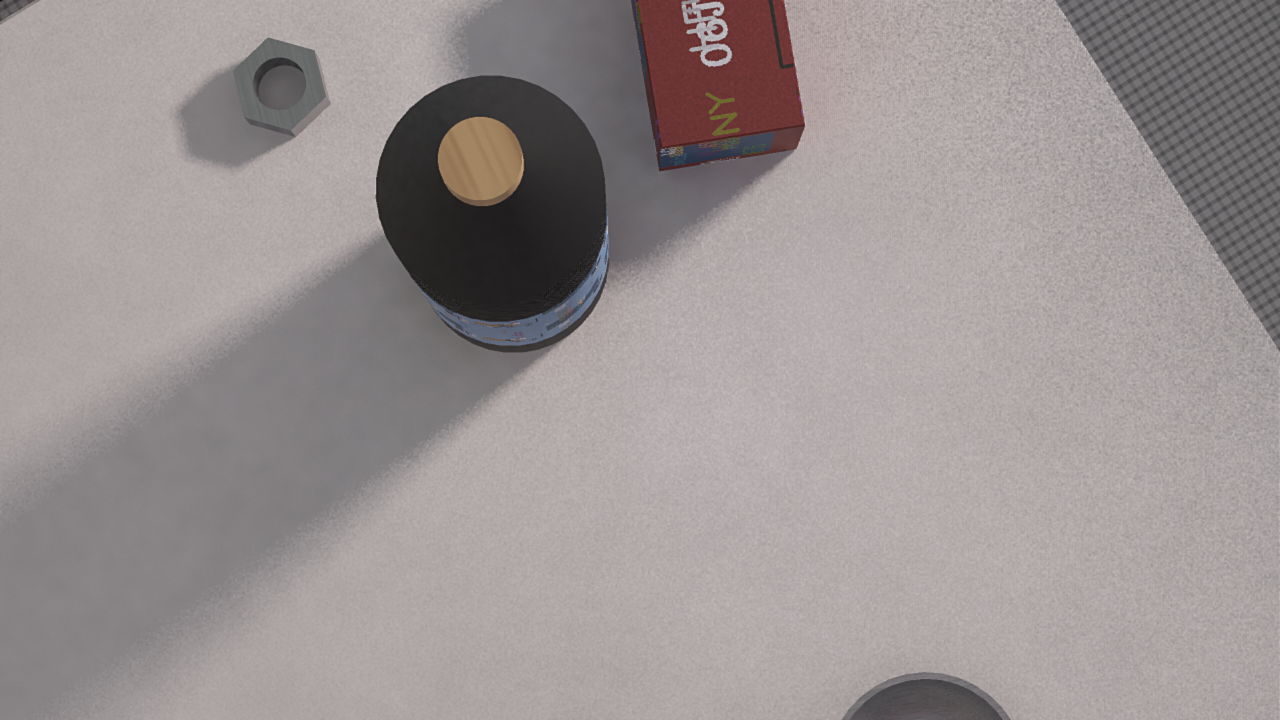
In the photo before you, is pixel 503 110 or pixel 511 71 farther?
pixel 511 71

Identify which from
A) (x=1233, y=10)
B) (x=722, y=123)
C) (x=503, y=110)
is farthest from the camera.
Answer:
(x=1233, y=10)

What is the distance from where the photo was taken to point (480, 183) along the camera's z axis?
104.4 cm

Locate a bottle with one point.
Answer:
[497,211]

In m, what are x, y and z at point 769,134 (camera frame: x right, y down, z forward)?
(0.057, -0.100, 1.298)

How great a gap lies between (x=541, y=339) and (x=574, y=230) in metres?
0.20

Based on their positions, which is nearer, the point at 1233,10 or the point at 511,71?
the point at 511,71

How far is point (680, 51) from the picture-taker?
1292 mm

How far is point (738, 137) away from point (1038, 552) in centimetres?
23.8

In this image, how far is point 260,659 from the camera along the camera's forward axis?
52.73 inches

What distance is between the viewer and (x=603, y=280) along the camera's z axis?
4.337ft

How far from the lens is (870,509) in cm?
134.6

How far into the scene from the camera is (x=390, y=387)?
1349 mm

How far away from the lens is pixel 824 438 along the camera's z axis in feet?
4.42

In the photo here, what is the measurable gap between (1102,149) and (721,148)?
0.18 meters

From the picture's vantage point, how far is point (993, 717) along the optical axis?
4.334 feet

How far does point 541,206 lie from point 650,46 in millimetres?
227

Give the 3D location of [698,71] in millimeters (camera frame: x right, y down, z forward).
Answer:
(26, -127, 1291)
